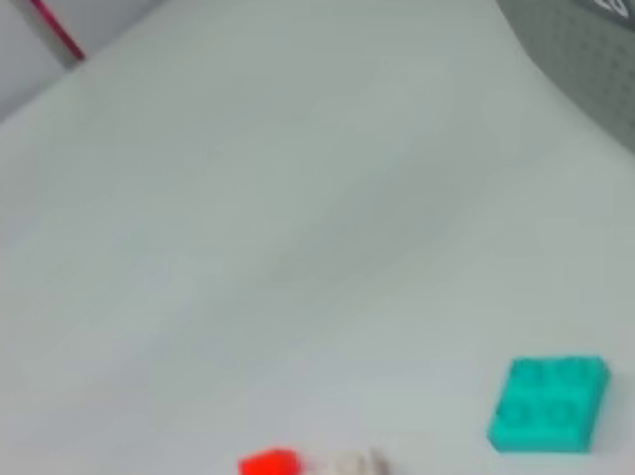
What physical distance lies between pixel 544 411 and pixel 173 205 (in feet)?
0.912

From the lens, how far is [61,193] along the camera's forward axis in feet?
2.367

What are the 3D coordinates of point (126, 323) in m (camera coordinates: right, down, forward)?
(-0.084, 0.038, 0.600)

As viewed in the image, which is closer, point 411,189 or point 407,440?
point 407,440

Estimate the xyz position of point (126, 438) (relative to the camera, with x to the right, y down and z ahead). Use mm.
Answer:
(-76, 80, 542)

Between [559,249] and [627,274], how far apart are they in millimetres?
32

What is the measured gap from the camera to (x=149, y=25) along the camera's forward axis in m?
0.817

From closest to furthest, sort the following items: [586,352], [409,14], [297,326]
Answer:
1. [586,352]
2. [297,326]
3. [409,14]

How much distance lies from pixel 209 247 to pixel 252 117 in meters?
0.092

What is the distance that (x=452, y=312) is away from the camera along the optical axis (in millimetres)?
489

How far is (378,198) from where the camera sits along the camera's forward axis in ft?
1.845

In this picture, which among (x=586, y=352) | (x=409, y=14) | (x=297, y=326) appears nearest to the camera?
(x=586, y=352)

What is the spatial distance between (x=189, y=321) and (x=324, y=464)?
125mm

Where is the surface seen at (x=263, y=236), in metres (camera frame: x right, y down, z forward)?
(-0.023, 0.000, 0.588)

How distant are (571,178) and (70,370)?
0.778 ft

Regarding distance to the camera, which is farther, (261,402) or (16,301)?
(16,301)

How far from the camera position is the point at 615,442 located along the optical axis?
41.0 centimetres

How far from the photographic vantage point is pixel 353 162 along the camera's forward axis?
592mm

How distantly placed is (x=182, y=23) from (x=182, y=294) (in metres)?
0.251

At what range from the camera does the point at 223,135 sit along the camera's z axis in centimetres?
67.2

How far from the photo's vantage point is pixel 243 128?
2.180 feet

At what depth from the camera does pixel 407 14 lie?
658 mm

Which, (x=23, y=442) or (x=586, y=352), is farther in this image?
(x=23, y=442)
